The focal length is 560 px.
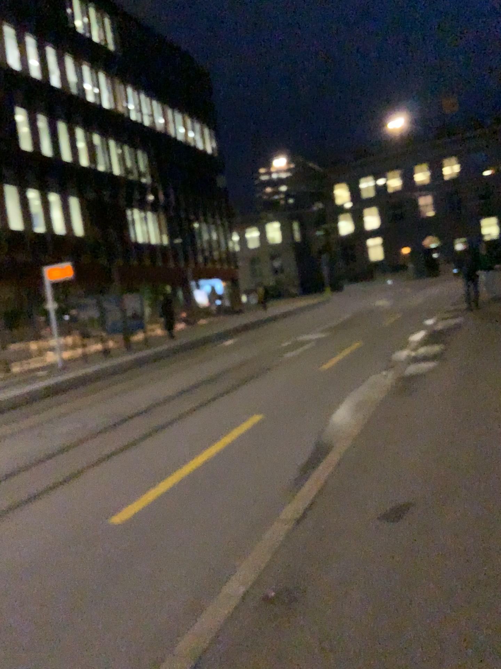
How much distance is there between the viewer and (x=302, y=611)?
8.43 ft

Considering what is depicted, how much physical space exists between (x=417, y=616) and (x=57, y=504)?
11.0 ft

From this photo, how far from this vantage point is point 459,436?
4609 mm

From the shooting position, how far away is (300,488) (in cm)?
418

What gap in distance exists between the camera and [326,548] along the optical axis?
3127mm

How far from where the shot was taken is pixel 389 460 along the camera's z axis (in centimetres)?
438

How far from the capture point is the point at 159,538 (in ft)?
12.6

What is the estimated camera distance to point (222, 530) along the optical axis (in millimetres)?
3826

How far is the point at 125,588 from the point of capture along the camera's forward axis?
3.26 metres

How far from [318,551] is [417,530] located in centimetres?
57

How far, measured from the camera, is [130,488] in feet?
16.1

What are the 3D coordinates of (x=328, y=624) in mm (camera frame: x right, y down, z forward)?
(344, 1285, 2441)

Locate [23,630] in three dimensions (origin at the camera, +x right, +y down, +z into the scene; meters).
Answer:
(-1.19, 1.59, 2.96)

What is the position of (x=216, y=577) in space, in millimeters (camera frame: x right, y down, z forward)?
(-187, 1427, 3221)
